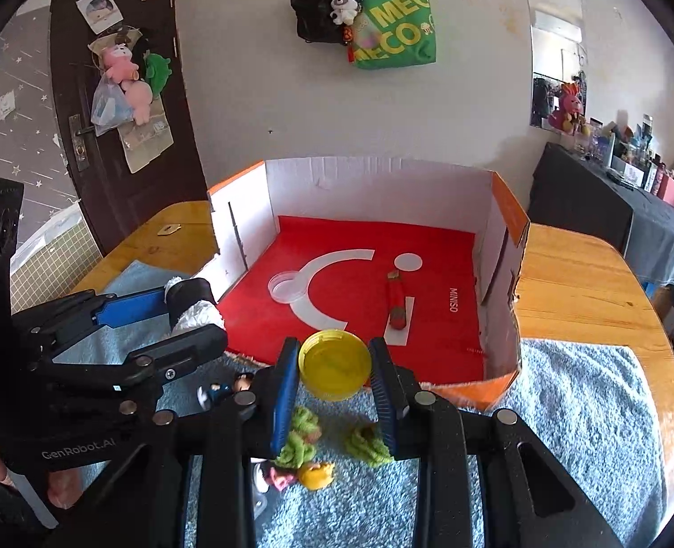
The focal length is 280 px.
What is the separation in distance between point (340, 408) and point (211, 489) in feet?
0.509

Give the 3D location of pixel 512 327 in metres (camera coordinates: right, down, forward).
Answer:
(0.123, 0.037, 0.163)

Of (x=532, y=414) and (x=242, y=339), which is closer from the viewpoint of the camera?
(x=532, y=414)

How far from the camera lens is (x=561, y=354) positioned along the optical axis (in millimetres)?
182

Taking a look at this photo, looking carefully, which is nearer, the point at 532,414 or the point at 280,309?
the point at 532,414

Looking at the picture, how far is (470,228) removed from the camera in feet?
0.960

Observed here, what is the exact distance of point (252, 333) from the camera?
9.44 inches

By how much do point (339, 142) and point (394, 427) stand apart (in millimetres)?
1305

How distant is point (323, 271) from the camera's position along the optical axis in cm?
31.0

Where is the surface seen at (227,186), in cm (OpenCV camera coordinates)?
(-11.5, -9.3, 26.5)

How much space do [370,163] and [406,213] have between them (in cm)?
7.2

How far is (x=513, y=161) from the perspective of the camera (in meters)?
0.986

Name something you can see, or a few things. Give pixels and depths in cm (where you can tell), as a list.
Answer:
- wooden table (576, 280)
- red tube (396, 305): 24.7 cm
- blue towel (581, 419)
- small yellow toy (317, 475): 13.2 cm
- clear lid (285, 288)
- yellow round lid (334, 364): 11.5 cm

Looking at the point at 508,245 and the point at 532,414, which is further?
the point at 508,245

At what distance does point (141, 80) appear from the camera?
798 millimetres

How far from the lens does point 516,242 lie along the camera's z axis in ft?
0.542

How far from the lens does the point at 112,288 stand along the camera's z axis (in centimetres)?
32.4

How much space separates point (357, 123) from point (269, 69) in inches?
20.23
